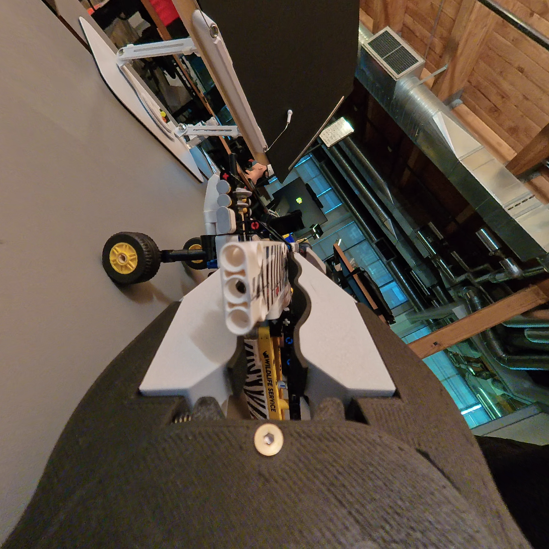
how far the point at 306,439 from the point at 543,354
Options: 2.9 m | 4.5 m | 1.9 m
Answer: 4.5 m
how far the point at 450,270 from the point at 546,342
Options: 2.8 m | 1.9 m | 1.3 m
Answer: 1.9 m
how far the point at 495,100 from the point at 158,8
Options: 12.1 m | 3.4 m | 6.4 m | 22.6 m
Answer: 3.4 m
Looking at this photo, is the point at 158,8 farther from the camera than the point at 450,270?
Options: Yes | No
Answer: No
